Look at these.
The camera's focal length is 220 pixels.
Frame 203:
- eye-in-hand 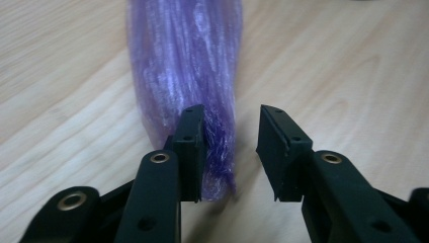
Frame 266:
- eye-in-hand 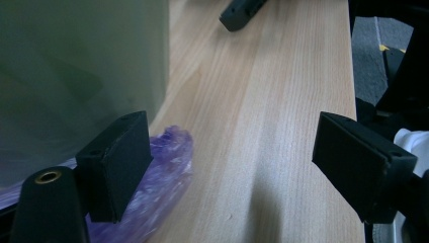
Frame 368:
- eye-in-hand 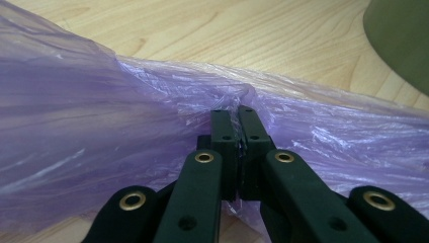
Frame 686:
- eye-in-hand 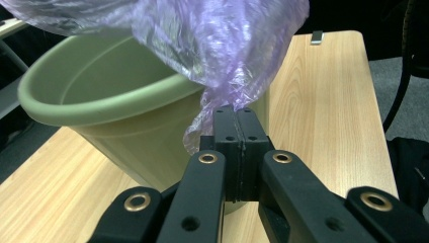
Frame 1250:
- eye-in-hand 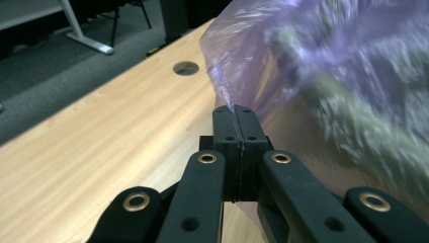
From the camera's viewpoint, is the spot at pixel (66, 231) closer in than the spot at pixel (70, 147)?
yes
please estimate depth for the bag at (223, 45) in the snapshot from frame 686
around 4.9in
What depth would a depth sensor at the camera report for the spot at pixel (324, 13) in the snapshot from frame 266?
around 8.8in
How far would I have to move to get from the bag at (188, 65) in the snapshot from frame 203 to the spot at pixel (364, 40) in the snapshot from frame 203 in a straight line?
around 5.1in
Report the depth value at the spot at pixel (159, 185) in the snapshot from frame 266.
around 4.5in
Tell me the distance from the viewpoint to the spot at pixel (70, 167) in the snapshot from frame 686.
around 15.2in
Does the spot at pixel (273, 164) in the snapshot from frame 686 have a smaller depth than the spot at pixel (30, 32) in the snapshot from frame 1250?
yes
